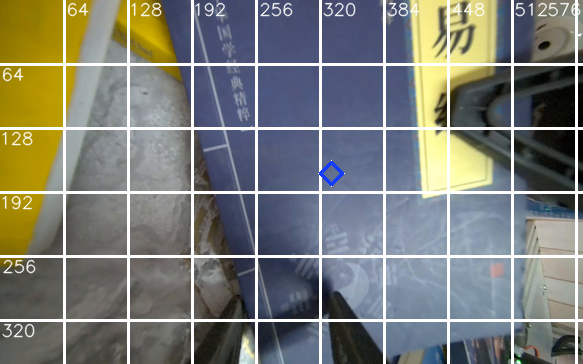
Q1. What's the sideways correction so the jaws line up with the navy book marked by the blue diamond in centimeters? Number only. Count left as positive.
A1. -2

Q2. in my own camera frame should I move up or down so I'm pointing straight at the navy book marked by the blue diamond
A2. up

